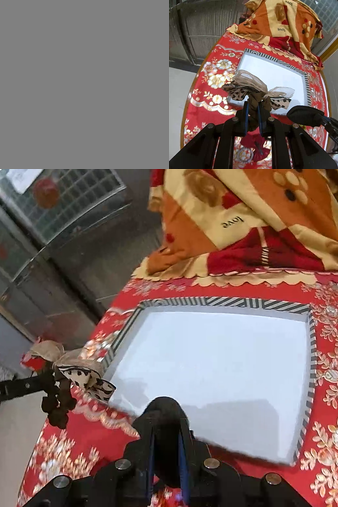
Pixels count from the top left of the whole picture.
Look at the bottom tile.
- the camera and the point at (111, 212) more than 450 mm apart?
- Yes.
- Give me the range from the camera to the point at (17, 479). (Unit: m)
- The point at (17, 479) sits about 1.193 m away.
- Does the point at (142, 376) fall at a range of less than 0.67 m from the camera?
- Yes.
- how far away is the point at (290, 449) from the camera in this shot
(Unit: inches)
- Maybe 6.6 in.
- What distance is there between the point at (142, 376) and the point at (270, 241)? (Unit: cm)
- About 43.2 cm.
